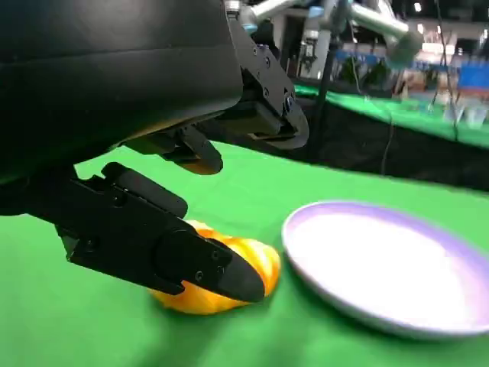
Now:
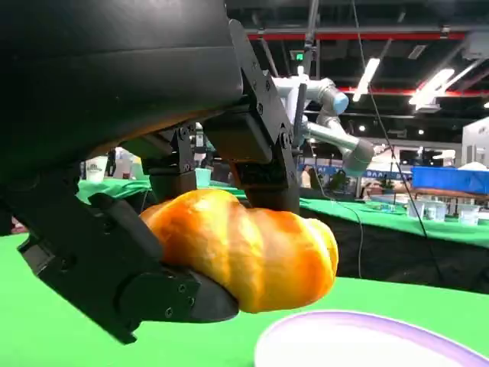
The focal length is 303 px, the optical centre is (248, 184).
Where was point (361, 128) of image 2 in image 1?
[417, 6]
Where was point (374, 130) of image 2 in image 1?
[432, 9]
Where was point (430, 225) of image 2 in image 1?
[464, 130]
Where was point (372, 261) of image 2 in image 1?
[397, 160]
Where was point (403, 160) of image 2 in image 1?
[460, 49]
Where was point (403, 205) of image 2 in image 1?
[441, 106]
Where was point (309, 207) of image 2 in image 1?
[340, 105]
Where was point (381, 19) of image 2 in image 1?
out of view
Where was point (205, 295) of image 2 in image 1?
moved
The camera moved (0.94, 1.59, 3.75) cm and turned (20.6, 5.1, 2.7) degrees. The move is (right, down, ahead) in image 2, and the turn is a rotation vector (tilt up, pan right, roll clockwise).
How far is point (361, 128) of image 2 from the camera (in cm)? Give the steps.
In image 1: (417, 6)
Lens distortion: small
With the camera's turn undone = (417, 6) rotated by (-20.6, -5.1, -2.7) degrees = (360, 130)
Disparity in y = 130 − 128 = 2 px, too small to triangulate
Depth by eye ≈ 613.7 cm
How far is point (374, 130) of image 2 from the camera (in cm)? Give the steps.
In image 1: (432, 9)
Lens distortion: small
With the camera's turn undone = (432, 9) rotated by (-20.6, -5.1, -2.7) degrees = (373, 132)
Disparity in y = 132 − 130 = 2 px, too small to triangulate
Depth by eye ≈ 608.1 cm
